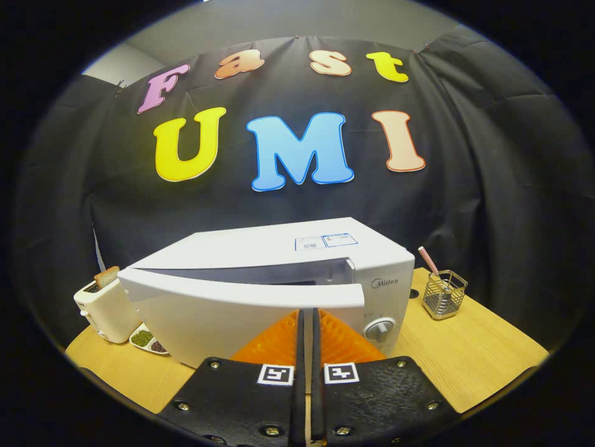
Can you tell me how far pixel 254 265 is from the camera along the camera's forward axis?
0.206 metres

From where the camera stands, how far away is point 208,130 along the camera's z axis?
60.3 centimetres

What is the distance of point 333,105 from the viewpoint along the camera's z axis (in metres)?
0.616

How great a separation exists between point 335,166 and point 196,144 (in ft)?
1.610

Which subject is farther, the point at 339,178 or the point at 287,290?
the point at 339,178

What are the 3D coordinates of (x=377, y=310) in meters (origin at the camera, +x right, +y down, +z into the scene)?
(0.090, 0.113, 0.200)

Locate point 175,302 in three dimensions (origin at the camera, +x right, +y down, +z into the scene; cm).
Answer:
(-12.1, 8.5, 15.8)

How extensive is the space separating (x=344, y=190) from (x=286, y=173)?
198mm

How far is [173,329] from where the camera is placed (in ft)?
0.578

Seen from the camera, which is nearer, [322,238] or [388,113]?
[322,238]

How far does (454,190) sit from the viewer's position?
0.590m

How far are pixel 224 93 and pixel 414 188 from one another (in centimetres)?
83.5

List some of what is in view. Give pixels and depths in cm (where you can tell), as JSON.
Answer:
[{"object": "wooden table", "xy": [483, 353]}, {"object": "striped straw", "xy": [427, 259], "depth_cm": 38.8}]

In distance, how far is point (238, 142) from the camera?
24.05 inches

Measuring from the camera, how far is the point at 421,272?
1.936ft

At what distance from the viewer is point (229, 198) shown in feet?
2.033

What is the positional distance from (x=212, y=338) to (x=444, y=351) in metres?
0.374

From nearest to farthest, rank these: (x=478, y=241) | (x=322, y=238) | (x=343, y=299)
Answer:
(x=343, y=299) < (x=322, y=238) < (x=478, y=241)
